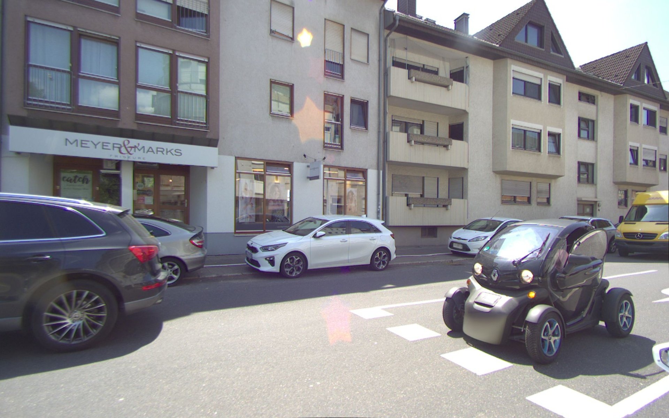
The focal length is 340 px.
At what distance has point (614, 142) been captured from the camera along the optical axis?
23.3 meters

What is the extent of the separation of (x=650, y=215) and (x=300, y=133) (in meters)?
14.3

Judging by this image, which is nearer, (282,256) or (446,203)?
(282,256)

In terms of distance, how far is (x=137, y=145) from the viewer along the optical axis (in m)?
9.80

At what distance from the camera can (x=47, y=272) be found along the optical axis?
11.5ft

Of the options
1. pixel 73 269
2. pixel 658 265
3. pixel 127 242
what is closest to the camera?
pixel 73 269

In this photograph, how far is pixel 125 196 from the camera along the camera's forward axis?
10.2 meters

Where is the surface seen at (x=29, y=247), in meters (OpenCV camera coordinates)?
(-3.18, 0.36, 3.54)

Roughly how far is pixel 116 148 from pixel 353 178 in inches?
335

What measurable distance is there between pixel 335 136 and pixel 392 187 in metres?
4.29

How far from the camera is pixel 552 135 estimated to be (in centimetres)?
2020

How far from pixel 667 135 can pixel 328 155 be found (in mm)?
29945

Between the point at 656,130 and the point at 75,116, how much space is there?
3608 cm

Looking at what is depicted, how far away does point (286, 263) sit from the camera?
325 inches

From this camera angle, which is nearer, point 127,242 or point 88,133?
point 127,242

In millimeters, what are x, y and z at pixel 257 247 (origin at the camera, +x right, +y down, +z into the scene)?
(-1929, 829, 8300)

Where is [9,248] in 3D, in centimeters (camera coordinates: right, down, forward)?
(-332, 36, 347)

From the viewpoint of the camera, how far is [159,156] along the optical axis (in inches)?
398

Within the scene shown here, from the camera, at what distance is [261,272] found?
8629mm

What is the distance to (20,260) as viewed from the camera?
3449 mm

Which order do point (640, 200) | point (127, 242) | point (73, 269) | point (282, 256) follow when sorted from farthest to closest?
1. point (640, 200)
2. point (282, 256)
3. point (127, 242)
4. point (73, 269)

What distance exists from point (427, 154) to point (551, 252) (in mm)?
12376

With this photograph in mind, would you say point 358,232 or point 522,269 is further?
point 358,232
